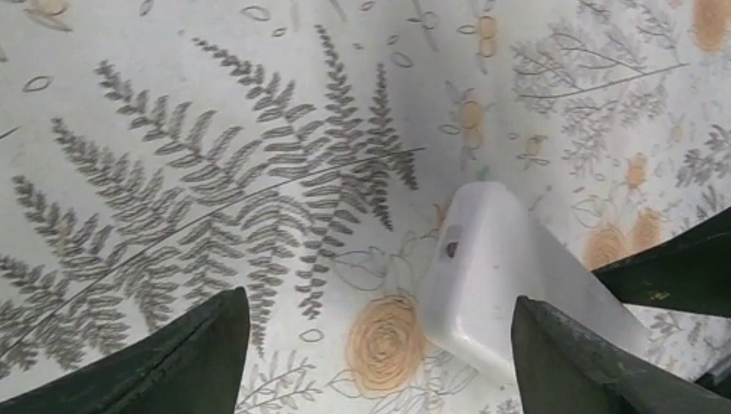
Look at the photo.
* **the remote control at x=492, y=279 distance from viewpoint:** 18.7 centimetres
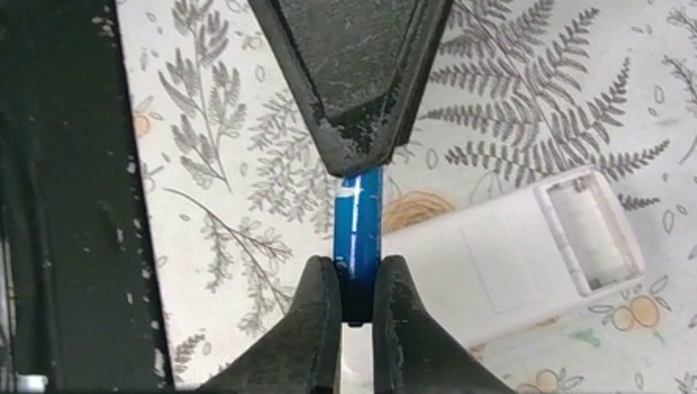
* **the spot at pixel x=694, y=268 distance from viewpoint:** 28.2 centimetres
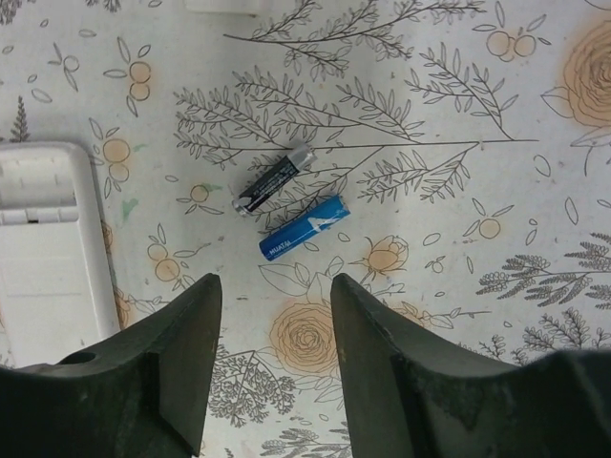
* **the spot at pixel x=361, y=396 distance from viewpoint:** 9.9 centimetres
